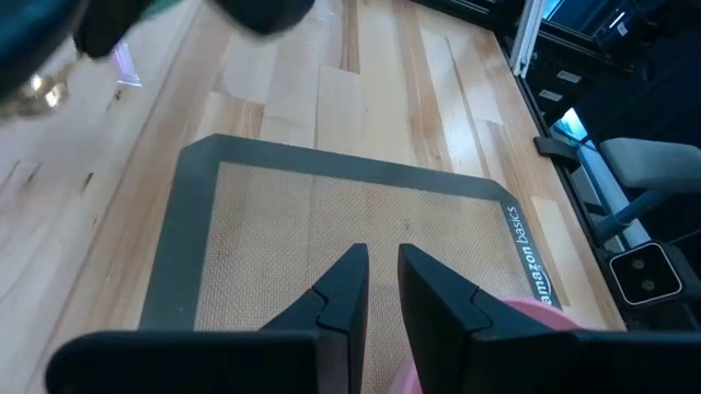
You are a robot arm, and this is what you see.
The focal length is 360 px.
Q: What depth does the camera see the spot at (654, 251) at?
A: 0.30 m.
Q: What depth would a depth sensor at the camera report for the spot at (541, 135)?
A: 0.44 m.
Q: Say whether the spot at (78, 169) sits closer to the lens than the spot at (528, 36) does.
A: Yes.
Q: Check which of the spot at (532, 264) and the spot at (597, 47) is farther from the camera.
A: The spot at (597, 47).
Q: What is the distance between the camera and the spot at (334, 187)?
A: 0.28 m.
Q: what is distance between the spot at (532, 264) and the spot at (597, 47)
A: 0.53 m.
